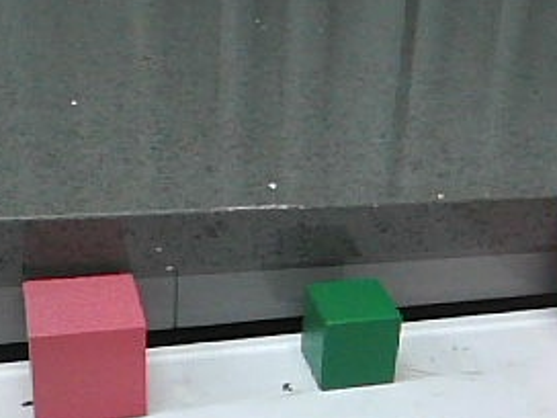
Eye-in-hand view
distance camera the spot at [203, 267]
In centimetres, please. Tell me briefly.
Looks like 63.0 cm.

How far back from the lens is the spot at [283, 296]? In centimetres, please. Answer in a sentence.
That's 65.7 cm.

I'd like the distance from the camera to the spot at [437, 361]. In centimetres, please. Answer in a sentence.
The spot at [437, 361] sits about 64.1 cm away.

please estimate depth for the spot at [472, 404]
In centimetres, please. Tell me briefly.
Maybe 59.8 cm.

How far do you reckon the spot at [283, 296] is from the spot at [306, 406]? In centimetres, please. Tell me briefly.
Around 8.9 cm.

the depth at the spot at [494, 205]? In centimetres, please. Answer in a sentence.
Its depth is about 65.6 cm.

